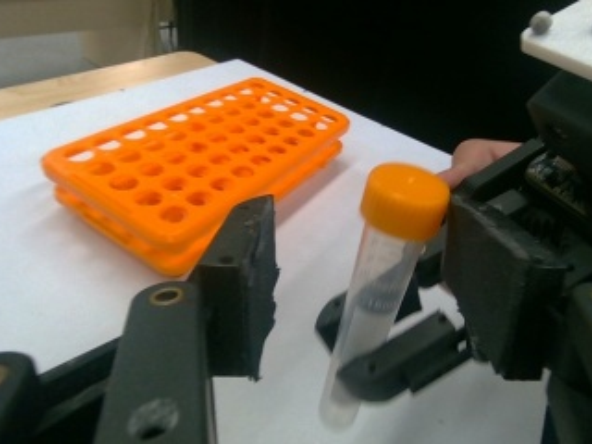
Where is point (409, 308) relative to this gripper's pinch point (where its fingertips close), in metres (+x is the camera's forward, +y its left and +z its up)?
(0.055, -0.031, -0.034)

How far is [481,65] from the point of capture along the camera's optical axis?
893 mm

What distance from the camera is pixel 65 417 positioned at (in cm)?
6.5

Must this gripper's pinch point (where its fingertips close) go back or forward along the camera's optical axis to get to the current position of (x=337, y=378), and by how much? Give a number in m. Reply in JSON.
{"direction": "forward", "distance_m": 0.021}

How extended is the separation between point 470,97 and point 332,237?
78.5 centimetres

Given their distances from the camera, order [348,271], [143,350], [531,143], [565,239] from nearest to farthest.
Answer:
1. [143,350]
2. [565,239]
3. [531,143]
4. [348,271]

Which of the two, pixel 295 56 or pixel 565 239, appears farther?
pixel 295 56

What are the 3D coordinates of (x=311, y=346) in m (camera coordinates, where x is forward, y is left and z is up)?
(0.252, -0.010, -0.079)

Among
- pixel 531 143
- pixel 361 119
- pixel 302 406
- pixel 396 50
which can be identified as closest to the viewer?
pixel 531 143

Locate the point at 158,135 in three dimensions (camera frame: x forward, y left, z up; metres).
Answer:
(0.318, 0.106, 0.067)

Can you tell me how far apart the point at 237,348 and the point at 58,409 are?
31mm

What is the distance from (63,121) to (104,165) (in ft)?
0.53

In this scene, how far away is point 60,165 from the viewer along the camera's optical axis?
0.27m

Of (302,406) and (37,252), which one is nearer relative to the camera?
(302,406)

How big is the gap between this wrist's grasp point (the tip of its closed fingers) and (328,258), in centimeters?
20.5

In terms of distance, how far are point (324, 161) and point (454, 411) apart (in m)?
0.24

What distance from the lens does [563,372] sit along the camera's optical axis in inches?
2.60

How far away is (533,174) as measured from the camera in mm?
144

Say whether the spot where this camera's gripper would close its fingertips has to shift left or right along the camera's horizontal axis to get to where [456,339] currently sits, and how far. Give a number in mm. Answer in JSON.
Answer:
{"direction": "right", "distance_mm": 33}

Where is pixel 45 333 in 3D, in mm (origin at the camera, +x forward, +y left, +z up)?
(234, 141, -63)

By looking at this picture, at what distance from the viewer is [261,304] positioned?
89mm

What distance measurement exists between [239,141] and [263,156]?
2.7 centimetres

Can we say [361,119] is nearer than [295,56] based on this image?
Yes

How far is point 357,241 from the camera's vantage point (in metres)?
0.33

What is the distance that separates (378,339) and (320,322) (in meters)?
0.03

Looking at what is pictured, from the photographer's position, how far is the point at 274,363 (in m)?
0.24

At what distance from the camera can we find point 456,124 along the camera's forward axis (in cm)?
98.8
